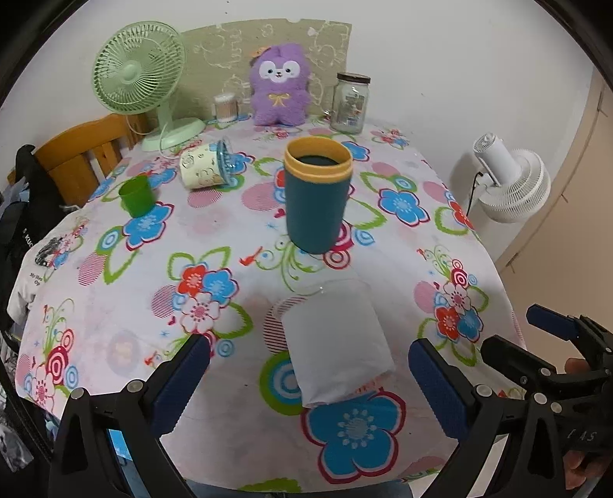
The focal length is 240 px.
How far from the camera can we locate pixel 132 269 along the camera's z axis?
0.762ft

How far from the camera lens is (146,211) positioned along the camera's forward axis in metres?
0.296

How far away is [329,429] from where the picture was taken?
14.5 centimetres

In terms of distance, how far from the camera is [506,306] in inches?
8.70

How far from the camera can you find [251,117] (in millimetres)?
559

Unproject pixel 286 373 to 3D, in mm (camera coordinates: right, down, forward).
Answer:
(-16, 101, 174)

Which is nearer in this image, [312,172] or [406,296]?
[312,172]

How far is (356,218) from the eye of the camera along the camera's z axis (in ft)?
0.983

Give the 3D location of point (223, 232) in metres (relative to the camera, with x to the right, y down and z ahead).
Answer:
(-0.099, -0.021, 0.275)

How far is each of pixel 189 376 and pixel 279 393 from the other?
106 mm

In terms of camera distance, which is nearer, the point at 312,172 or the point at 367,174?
the point at 312,172

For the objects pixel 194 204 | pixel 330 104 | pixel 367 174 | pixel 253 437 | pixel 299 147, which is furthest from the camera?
pixel 330 104

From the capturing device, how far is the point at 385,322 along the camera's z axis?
208 mm

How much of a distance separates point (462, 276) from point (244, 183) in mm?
328

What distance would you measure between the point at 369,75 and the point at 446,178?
1.552 feet

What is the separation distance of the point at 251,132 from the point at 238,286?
1.305 feet

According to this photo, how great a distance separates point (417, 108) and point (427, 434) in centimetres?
75.1

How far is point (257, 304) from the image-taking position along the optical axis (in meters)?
0.215

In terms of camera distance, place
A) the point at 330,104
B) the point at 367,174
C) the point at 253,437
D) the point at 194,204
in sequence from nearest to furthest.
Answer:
1. the point at 253,437
2. the point at 194,204
3. the point at 367,174
4. the point at 330,104

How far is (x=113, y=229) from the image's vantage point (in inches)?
10.87

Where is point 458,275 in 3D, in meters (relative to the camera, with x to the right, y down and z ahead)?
(0.186, 0.029, 0.249)

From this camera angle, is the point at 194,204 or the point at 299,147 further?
the point at 194,204

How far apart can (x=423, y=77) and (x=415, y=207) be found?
485 millimetres
